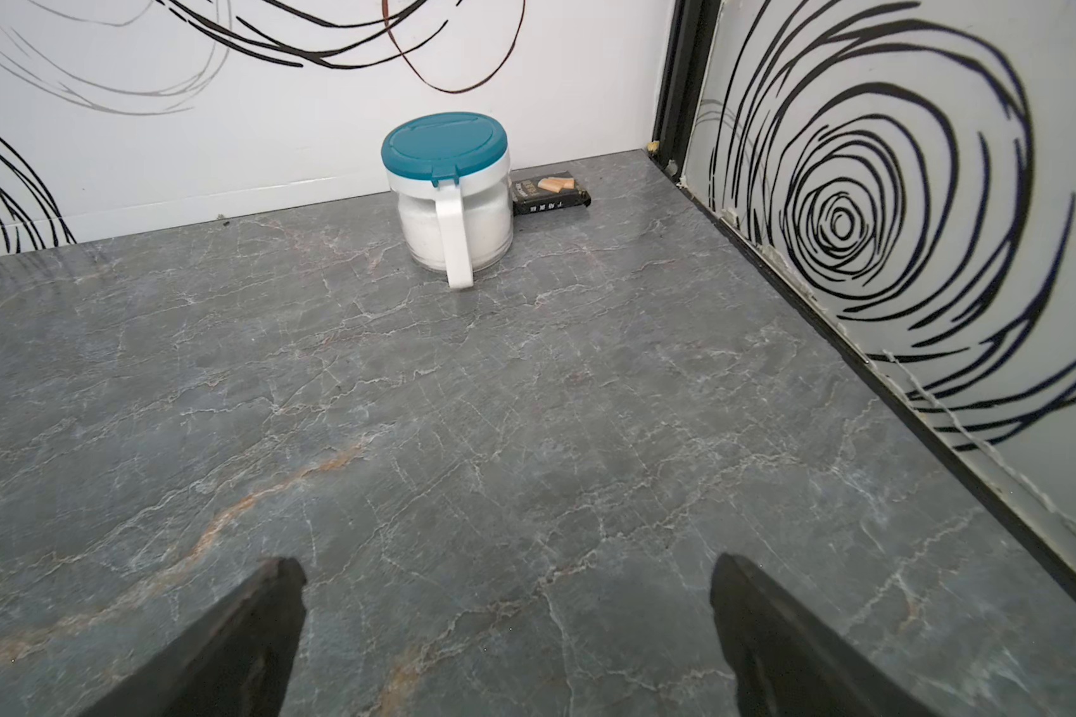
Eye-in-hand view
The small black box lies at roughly 14.3 inches from the camera.
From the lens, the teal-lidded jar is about 9.9 inches away.
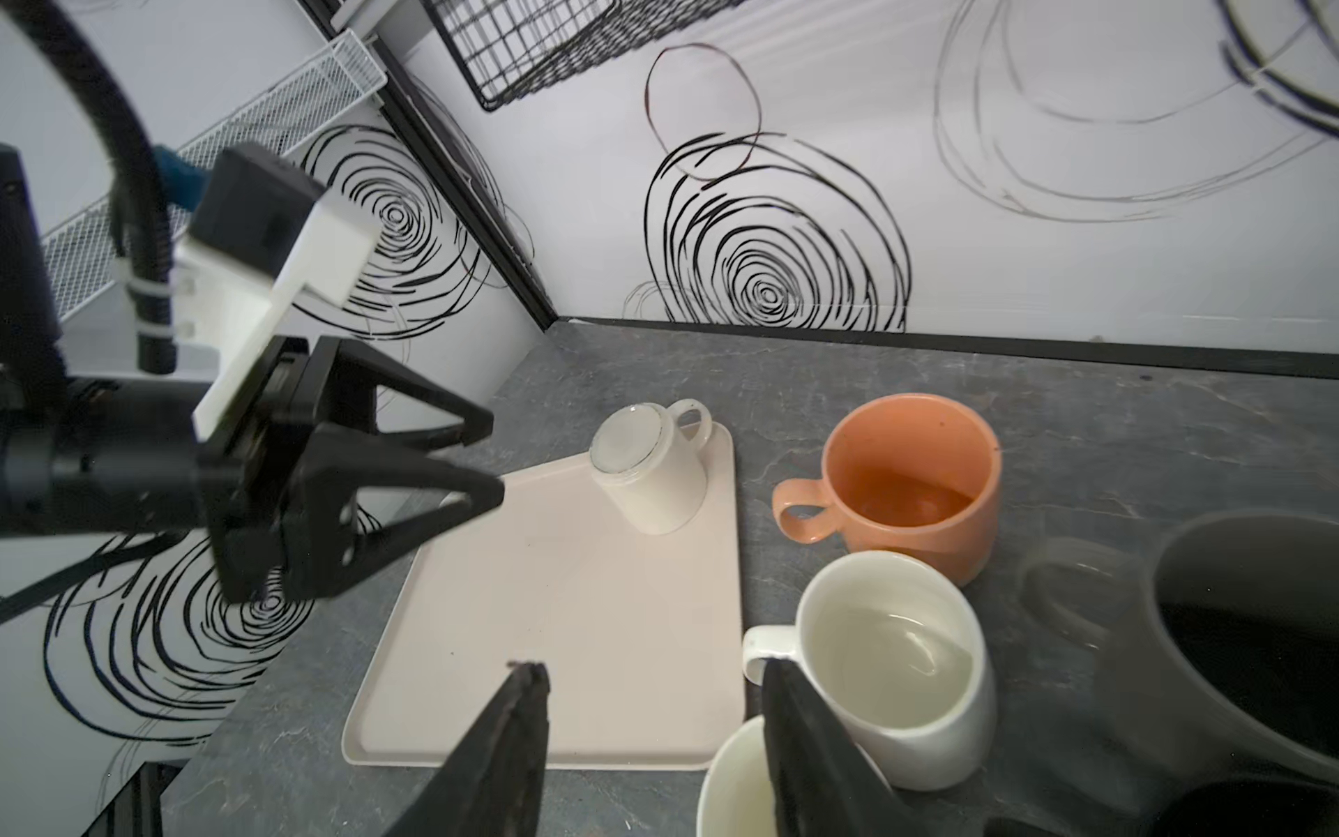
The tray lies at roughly 15.5 inches from the camera.
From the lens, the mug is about 14.5 inches away.
